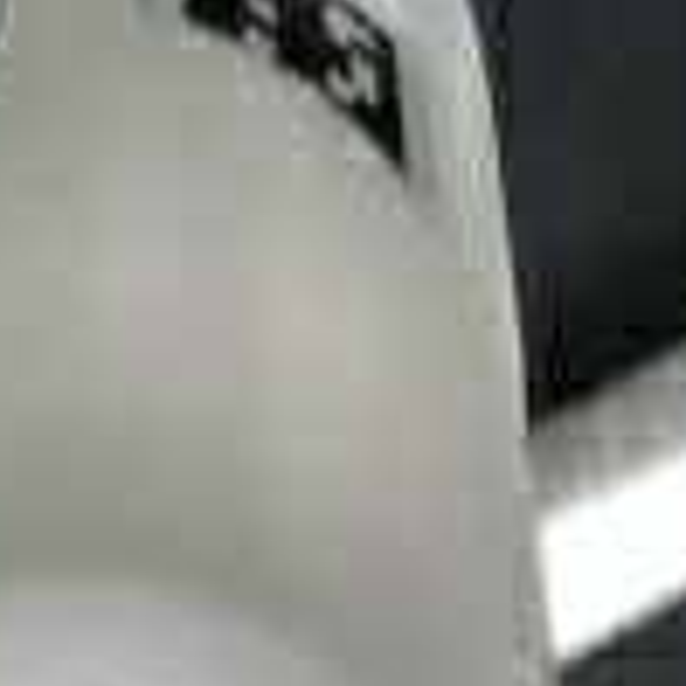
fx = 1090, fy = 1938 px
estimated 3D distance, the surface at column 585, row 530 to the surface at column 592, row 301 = 1.4 in
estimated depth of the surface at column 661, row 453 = 9.8 in
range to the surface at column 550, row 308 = 10.6 in
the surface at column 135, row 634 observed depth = 3.3 in
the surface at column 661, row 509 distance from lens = 9.7 in
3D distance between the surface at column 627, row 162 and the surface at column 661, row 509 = 1.9 in
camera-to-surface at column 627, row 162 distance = 10.3 in
